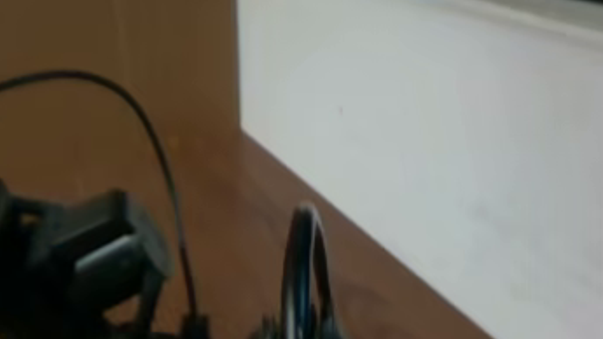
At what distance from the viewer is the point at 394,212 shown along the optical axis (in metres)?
0.780

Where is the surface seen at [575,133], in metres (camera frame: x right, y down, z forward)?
(0.246, -0.032, 0.517)

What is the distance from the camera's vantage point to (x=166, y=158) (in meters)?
1.047

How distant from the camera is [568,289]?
562mm

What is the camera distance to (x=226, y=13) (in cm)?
105.6

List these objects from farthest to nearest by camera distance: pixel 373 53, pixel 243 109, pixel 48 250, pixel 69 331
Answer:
pixel 243 109, pixel 373 53, pixel 69 331, pixel 48 250

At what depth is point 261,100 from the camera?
1.053 meters

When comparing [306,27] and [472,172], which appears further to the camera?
[306,27]

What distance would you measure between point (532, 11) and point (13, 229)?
18.71 inches

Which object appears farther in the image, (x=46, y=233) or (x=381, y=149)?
(x=381, y=149)

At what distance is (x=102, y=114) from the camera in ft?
3.337

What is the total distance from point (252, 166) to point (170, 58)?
25.2 centimetres

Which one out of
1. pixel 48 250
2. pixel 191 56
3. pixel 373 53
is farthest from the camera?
pixel 191 56

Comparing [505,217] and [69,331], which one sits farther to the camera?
[505,217]

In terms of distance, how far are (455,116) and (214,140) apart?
0.589 meters

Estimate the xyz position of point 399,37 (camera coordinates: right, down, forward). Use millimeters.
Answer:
(117, -159, 687)

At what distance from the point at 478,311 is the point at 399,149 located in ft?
0.721

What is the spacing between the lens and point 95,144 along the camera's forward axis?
103.3 centimetres

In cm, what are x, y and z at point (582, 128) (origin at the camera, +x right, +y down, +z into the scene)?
(24.9, -3.6, 50.9)

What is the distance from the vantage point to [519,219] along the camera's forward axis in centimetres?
59.6

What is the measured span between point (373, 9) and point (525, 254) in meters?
0.344

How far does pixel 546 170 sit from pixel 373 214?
30.7cm

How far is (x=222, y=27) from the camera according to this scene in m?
1.065
